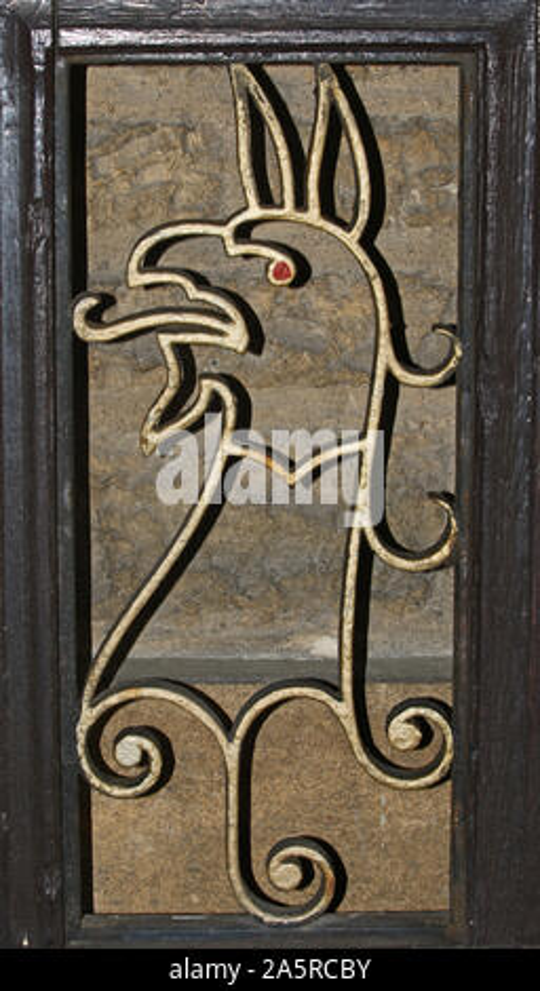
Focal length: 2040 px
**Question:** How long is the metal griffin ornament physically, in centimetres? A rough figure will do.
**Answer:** In the real world, the longest dimension of the metal griffin ornament is about 60 cm.

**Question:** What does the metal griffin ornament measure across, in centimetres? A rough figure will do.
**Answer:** The breadth of the metal griffin ornament is about 22 cm.

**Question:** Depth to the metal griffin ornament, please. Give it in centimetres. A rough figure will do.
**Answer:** The metal griffin ornament lies at roughly 145 cm from the camera.

